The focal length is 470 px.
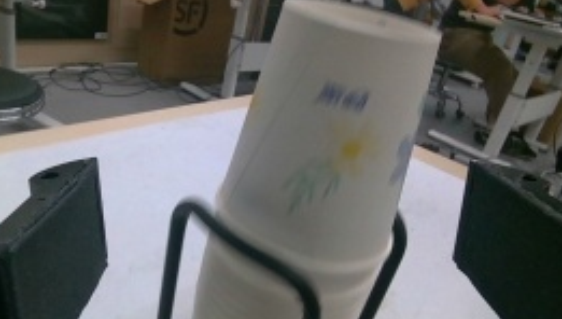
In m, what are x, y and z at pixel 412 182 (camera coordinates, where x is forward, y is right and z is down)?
(0.582, 0.157, 0.028)

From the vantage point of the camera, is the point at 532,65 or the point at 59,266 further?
the point at 532,65

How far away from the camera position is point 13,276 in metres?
0.06

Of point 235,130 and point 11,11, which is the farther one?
point 11,11

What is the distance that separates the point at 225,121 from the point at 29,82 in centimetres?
79.5

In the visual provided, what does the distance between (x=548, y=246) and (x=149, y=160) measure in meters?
0.43

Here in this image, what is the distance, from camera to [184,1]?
2507mm

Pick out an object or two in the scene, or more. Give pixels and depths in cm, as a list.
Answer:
- cups (321, 190): 15.9 cm

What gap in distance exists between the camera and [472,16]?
2.83m

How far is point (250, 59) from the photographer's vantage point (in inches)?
95.54

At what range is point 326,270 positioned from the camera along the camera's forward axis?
6.61 inches

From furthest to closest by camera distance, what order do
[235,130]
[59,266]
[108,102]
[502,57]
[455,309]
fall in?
[502,57], [108,102], [235,130], [455,309], [59,266]

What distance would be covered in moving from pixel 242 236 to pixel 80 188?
9.2 cm

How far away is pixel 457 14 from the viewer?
303.0 cm

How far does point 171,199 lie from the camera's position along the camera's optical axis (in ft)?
1.35

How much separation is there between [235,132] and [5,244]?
53.3 cm

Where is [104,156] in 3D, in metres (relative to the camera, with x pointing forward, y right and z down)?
(0.457, -0.178, -0.003)

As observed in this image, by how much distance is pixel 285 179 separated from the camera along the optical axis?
161mm
